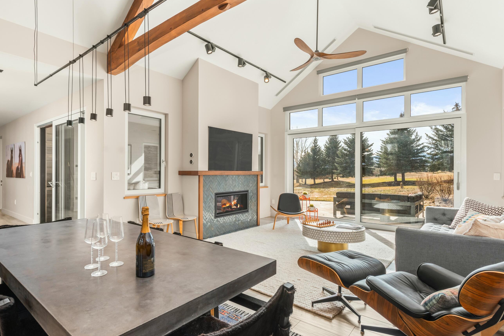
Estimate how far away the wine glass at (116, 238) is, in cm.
148.6
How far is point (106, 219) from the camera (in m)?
1.503
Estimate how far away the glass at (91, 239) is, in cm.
144.7
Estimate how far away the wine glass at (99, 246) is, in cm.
131.5
